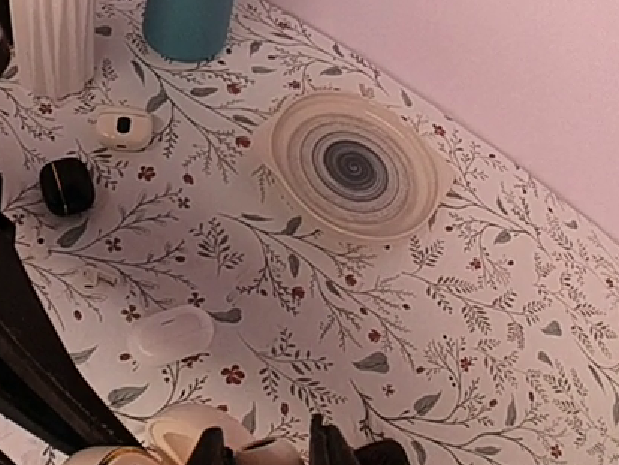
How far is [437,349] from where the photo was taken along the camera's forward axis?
0.454m

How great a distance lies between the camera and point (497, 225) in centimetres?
55.9

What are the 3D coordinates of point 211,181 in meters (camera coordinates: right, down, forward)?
(-0.091, -0.047, 0.465)

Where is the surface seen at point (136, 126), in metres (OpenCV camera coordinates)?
(-0.158, -0.096, 0.441)

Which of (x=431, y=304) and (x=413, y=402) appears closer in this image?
(x=413, y=402)

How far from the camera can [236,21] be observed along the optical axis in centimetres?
59.5

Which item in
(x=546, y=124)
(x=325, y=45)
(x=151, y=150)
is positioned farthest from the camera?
(x=325, y=45)

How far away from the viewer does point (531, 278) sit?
1.753 ft

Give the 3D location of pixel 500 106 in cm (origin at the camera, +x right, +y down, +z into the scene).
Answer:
(23.7, -15.0, 58.7)

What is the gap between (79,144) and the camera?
436 millimetres

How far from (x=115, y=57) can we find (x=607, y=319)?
64.7 centimetres

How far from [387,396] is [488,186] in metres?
0.296

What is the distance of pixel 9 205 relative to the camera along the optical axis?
383mm

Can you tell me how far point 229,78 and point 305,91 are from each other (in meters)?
0.089

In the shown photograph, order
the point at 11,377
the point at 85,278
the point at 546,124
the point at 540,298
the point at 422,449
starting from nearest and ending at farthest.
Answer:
1. the point at 11,377
2. the point at 85,278
3. the point at 422,449
4. the point at 540,298
5. the point at 546,124

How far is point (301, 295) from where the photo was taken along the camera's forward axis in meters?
0.437

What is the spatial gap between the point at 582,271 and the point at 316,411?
0.386 metres

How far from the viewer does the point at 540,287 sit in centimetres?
53.3

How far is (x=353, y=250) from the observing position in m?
0.478

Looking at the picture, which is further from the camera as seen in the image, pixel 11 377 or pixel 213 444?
pixel 11 377

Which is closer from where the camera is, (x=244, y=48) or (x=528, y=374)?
(x=528, y=374)

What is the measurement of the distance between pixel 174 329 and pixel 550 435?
0.373m

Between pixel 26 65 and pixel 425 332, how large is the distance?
45.2cm
